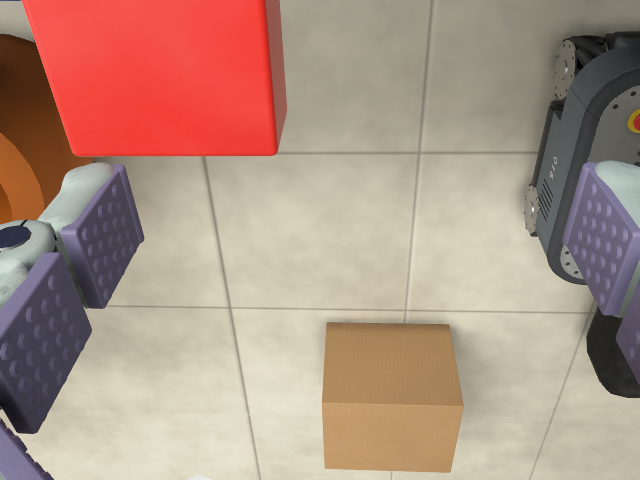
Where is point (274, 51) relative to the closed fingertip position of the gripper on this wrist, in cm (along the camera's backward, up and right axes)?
(-1.2, 4.1, -1.9)

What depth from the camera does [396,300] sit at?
1.568 meters

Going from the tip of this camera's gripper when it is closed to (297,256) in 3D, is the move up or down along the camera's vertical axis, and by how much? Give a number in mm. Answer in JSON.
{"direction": "down", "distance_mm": 53}

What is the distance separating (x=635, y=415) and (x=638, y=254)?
6.676 feet

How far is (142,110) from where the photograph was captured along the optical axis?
0.153 metres

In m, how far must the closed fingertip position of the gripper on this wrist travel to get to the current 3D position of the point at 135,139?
0.064

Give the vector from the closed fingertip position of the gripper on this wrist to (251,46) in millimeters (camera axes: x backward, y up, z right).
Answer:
(-2, 38, -24)

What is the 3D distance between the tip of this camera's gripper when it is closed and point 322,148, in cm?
117.0

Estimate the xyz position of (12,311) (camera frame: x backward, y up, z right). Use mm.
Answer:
(-96, -12, -52)

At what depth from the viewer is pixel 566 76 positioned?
1079 mm

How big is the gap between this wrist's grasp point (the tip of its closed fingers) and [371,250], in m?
1.332

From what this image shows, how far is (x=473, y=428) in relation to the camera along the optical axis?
1.905m

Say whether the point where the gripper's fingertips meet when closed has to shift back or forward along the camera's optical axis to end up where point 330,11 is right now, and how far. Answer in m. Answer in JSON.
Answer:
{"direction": "forward", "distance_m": 0.970}

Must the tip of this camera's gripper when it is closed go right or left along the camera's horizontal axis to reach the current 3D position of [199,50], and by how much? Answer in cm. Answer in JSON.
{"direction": "left", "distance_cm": 3.7}

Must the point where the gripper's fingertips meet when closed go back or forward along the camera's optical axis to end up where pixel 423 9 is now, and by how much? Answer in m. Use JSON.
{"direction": "forward", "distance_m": 0.958}

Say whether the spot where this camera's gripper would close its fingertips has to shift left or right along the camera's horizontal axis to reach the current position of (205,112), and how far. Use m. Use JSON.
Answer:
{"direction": "left", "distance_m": 0.038}

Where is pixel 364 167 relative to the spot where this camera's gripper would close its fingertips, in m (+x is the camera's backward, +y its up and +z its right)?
(-1.178, 0.159, 0.097)

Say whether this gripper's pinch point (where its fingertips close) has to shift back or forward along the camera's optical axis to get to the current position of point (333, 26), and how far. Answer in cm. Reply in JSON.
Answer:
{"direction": "forward", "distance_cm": 98.7}

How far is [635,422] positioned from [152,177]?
168.0 cm

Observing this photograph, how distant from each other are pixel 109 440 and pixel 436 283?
1.354 metres
